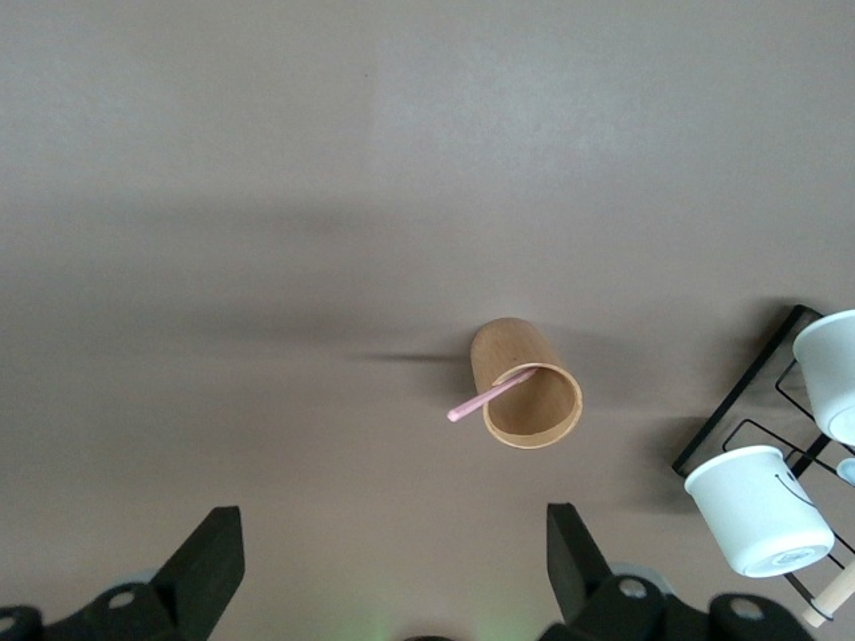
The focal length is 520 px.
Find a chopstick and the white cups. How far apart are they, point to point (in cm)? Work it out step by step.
Chopstick: at (489, 394), depth: about 41.1 cm
White cups: at (762, 510), depth: about 44.2 cm
Gap in the image plane: about 26.1 cm
Depth gap = 44.2 - 41.1 = 3.1 cm
Total distance = sqrt(gap in the image plane^2 + depth gap^2) = sqrt(26.1^2 + 3.1^2) = 26.3 cm
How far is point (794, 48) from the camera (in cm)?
46.5
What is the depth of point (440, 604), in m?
0.65
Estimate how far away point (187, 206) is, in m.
0.50
